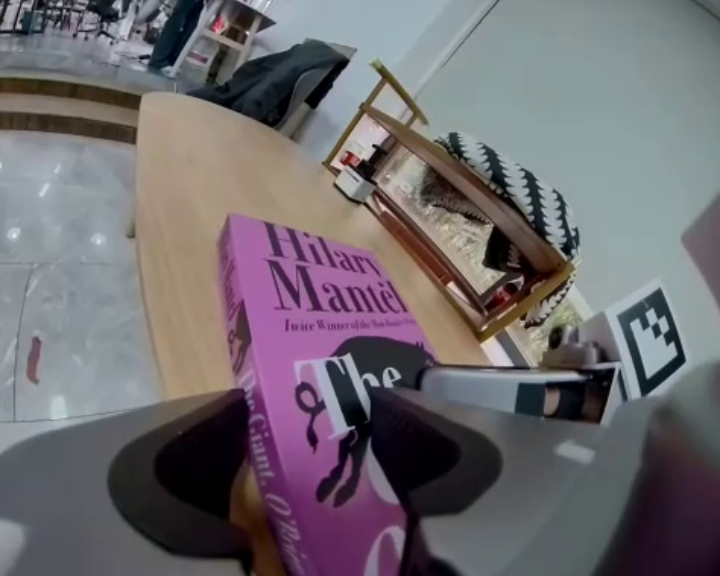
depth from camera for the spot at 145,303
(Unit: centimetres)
Around 9.1 cm.

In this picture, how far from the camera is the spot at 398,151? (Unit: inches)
Around 46.8 in.

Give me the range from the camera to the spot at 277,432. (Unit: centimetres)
The camera is 7.5 cm from the spot at 277,432.

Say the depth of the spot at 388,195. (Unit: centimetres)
Roughly 121.2 cm from the viewpoint.

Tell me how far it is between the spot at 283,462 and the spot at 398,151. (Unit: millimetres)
About 1419 mm apart.

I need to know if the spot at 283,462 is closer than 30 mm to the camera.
No.

